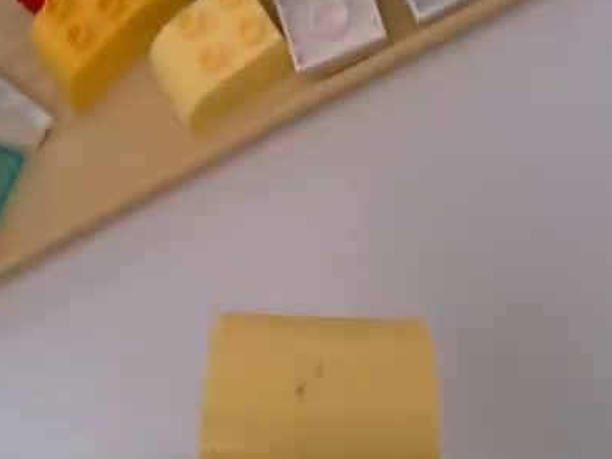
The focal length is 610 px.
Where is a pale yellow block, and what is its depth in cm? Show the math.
Location: (220, 53)
Edge pixels: (164, 87), (268, 18)
Span in the image = sqrt((268 - 164)^2 + (87 - 18)^2) = 125 px
Actual span ≈ 4.4 cm
Distance from the camera = focal length * actual span / span in the image = 610 * 4.4 / 125 = 21.5 cm
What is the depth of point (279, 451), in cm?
8.2
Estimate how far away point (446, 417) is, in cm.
19.4
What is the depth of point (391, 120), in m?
0.207
